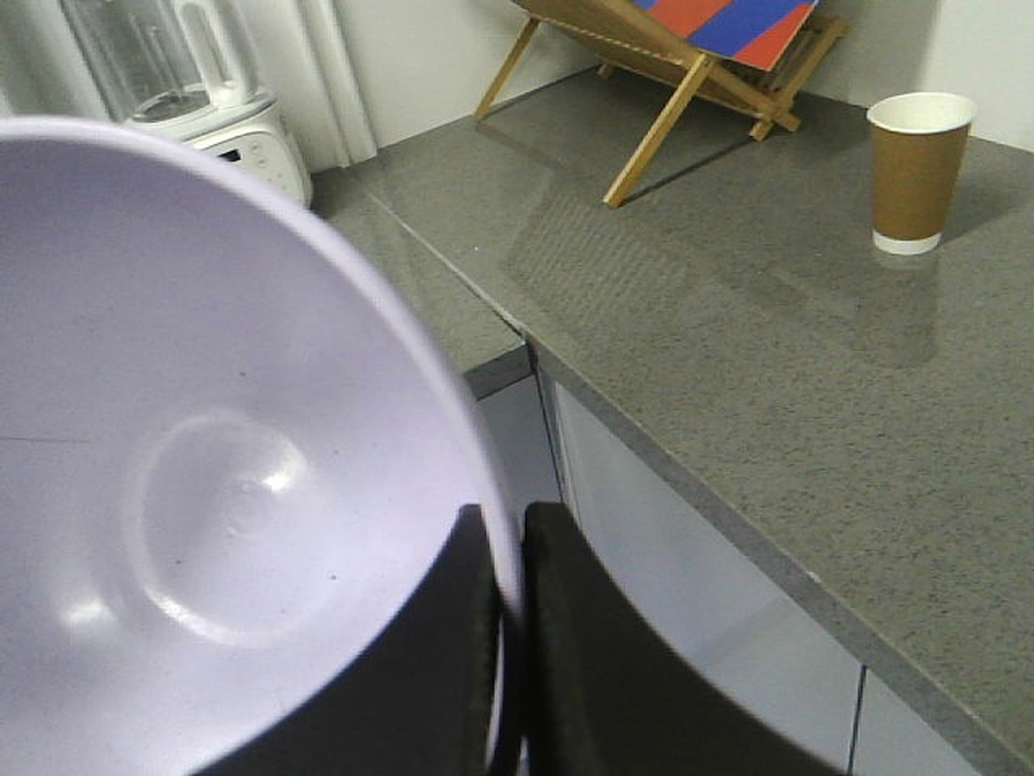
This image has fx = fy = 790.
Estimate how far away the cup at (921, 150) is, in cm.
73.1
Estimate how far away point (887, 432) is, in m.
0.594
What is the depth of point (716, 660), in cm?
73.7
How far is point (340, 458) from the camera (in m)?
0.152
